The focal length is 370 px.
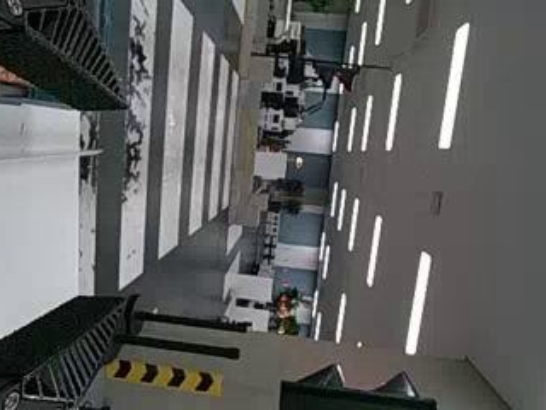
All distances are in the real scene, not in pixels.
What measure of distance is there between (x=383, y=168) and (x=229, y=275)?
11.779 feet

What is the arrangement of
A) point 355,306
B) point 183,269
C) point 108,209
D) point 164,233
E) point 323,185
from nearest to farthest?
point 108,209
point 164,233
point 183,269
point 355,306
point 323,185

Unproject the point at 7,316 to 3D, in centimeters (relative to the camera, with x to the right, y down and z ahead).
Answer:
(-37.3, 15.8, 50.2)

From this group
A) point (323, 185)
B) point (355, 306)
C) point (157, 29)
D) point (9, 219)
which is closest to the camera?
point (9, 219)

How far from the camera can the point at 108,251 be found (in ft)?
7.63

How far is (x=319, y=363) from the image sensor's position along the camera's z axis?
2.81 meters

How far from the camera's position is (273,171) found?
9.18 metres

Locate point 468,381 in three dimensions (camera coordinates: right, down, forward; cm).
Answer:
(143.3, 130.0, 276.2)

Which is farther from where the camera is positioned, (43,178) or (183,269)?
(183,269)

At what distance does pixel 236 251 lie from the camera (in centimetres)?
826.5

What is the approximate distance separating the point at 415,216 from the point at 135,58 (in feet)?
12.30

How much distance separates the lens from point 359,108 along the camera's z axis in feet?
31.82

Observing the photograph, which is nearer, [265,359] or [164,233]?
[265,359]

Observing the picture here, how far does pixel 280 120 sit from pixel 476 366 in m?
7.32

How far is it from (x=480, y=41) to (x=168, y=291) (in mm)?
3821

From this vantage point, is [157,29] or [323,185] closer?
[157,29]

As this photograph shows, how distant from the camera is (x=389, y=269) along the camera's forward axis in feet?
18.40

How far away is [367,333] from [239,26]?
5560mm

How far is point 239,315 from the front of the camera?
758.7cm

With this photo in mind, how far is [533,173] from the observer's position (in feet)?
8.33

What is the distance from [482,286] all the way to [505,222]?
56.7 cm

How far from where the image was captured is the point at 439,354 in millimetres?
3612

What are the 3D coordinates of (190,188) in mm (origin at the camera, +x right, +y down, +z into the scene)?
(-918, -180, 4069)
